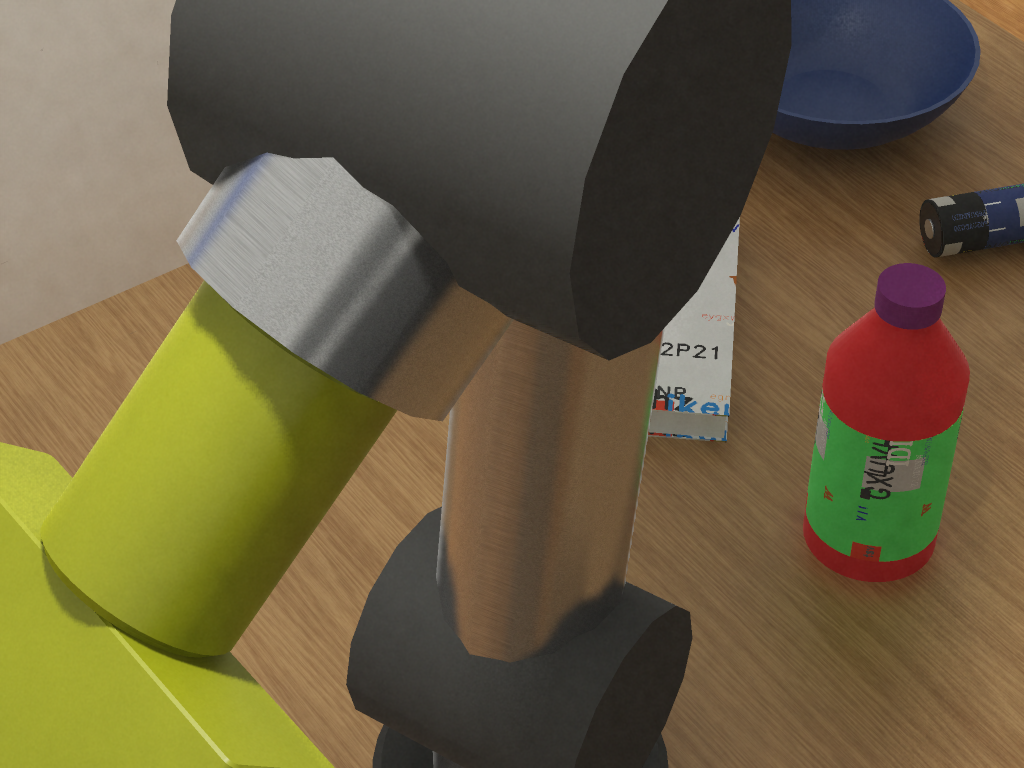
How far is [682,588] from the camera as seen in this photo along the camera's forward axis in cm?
103.0

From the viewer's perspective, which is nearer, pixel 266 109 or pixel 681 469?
pixel 266 109

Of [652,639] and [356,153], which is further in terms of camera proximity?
[652,639]

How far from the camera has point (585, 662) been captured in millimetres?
812

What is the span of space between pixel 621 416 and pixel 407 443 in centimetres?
35.6

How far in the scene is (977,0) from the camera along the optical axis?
10.078 feet

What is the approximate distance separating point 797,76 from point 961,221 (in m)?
0.19

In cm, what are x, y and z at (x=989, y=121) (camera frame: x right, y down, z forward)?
(29.1, -16.0, 130.1)

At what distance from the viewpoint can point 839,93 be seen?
131.5 cm

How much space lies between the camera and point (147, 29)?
4.376 feet

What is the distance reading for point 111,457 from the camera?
0.48 metres

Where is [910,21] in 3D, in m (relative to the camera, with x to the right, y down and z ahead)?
(0.247, -0.225, 1.325)

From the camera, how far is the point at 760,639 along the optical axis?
1.01m

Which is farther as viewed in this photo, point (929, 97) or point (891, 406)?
point (929, 97)

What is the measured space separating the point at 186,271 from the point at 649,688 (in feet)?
1.50

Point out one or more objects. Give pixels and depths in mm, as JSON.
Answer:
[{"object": "bottle", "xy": [886, 432], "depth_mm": 964}, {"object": "bowl", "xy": [872, 70], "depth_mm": 1330}]

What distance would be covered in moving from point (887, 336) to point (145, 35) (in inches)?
23.07

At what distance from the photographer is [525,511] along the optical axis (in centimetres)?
77.5
